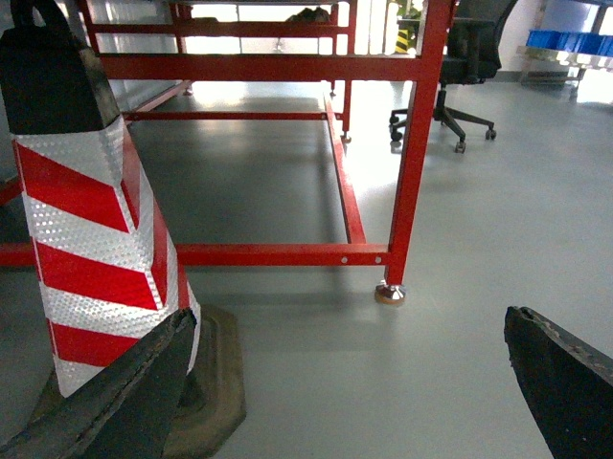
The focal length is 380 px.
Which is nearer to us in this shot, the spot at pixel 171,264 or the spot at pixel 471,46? the spot at pixel 171,264
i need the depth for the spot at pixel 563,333 8.6 cm
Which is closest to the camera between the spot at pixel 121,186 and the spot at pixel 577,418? the spot at pixel 577,418
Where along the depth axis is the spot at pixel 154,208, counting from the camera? 62.2 cm
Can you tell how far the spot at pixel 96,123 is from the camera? 46.8 cm
